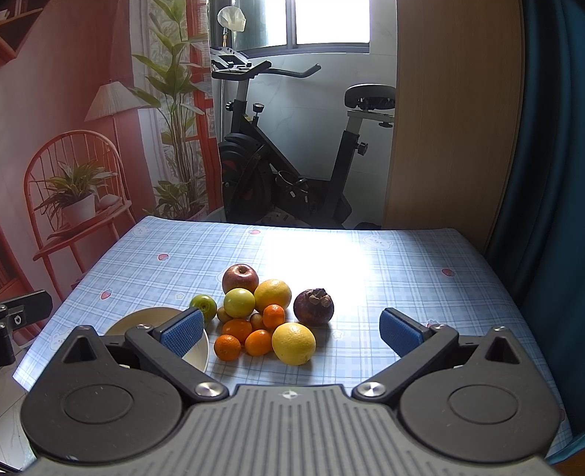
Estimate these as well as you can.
**Say the depth of point (336,349). [feet]**
1.2

**Length of the straight line joining point (336,349) and point (283,47) (feet)?**
5.3

**distance point (313,25) and point (398,146)
[feet]**
3.9

**If you measured straight from point (91,370) to point (322,92) with a ruler, what would you get (feet)?**
4.8

**Given point (313,25) and point (398,146), return the one farther from the camera.**
point (313,25)

**What's the z-distance of point (362,176) from the camera (feet)?**
4.6

**What's the depth of point (322,92) in this frame (feet)?**
4.1

